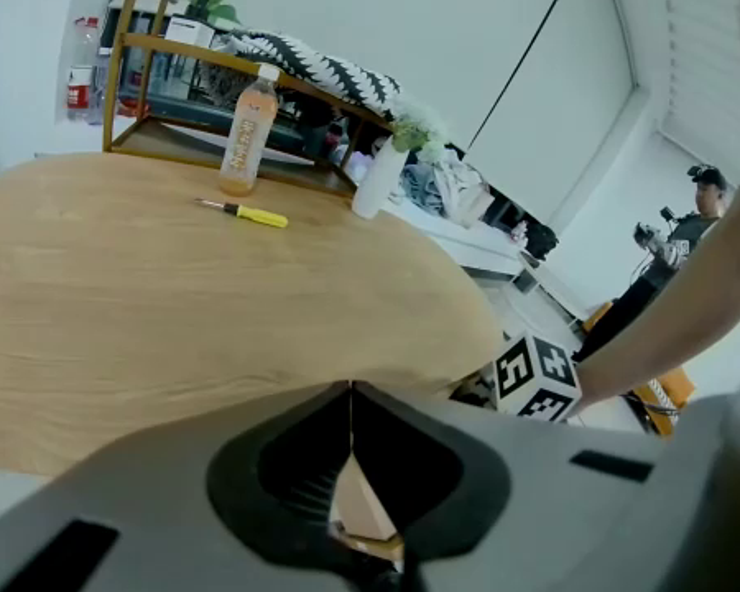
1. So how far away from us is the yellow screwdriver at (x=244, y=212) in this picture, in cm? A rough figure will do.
34 centimeters.
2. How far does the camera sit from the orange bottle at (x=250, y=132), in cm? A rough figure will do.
31 centimeters.
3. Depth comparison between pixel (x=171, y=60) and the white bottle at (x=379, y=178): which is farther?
Pixel (x=171, y=60).
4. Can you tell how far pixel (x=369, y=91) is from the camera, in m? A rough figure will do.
0.40 meters.
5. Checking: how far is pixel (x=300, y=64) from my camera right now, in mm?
325 millimeters.
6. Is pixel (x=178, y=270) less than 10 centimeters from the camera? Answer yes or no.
No.
